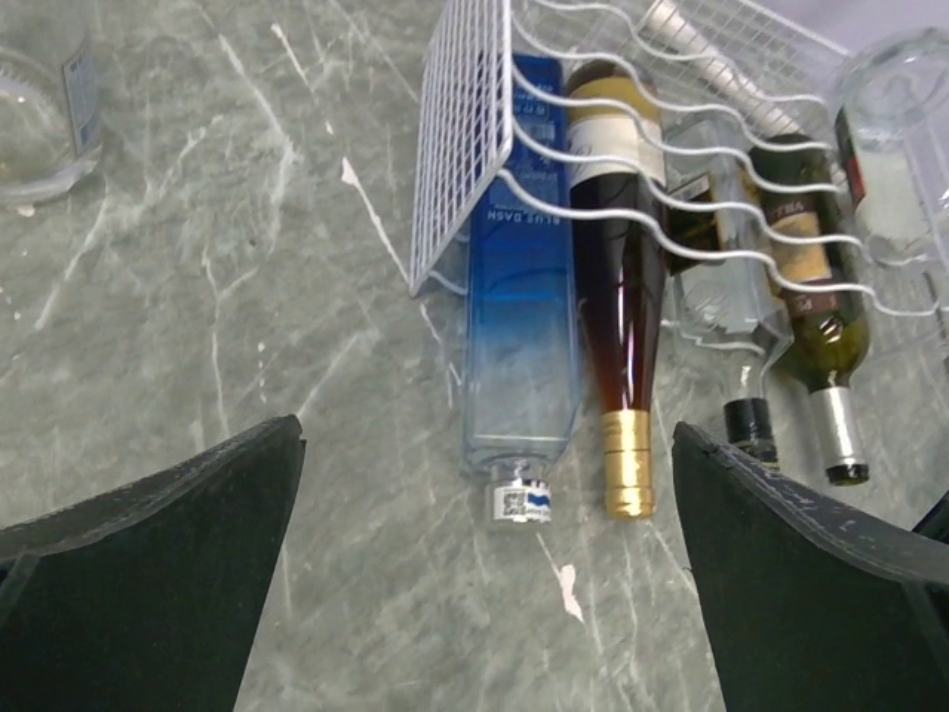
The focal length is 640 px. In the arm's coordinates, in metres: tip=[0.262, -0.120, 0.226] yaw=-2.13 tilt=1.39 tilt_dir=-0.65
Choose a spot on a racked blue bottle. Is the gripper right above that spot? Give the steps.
Racked blue bottle: at (519, 407)
Where the gripper would land: (321, 571)
Error right in the picture ≈ 0.075 m
Error up in the picture ≈ 0.076 m
Picture right, in the arm's axes = (cos(yaw), sin(yaw)) = (cos(-2.13), sin(-2.13)) = (-0.531, -0.848)
Picture up, in the arm's axes = (-sin(yaw), cos(yaw)) = (0.848, -0.531)
Move = error right × picture right + error up × picture up = 0.075 × (-0.531, -0.848) + 0.076 × (0.848, -0.531) = (0.025, -0.104) m
Target = tip + move = (0.262, -0.120) + (0.025, -0.104) = (0.287, -0.224) m
Length of the move = √(0.025² + (-0.104)²) = 0.107 m
Lined up (within 0.02 m)? 0.107 ≥ 0.02, so no
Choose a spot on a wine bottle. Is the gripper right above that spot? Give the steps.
Wine bottle: at (620, 258)
Where the gripper would land: (321, 571)
Error right in the picture ≈ 0.150 m
Error up in the picture ≈ 0.195 m
Picture right, in the arm's axes = (cos(yaw), sin(yaw)) = (cos(-2.13), sin(-2.13)) = (-0.531, -0.848)
Picture up, in the arm's axes = (-sin(yaw), cos(yaw)) = (0.848, -0.531)
Move = error right × picture right + error up × picture up = 0.150 × (-0.531, -0.848) + 0.195 × (0.848, -0.531) = (0.086, -0.231) m
Target = tip + move = (0.262, -0.120) + (0.086, -0.231) = (0.348, -0.351) m
Length of the move = √(0.086² + (-0.231)²) = 0.246 m
Lined up (within 0.02 m)? 0.246 ≥ 0.02, so no
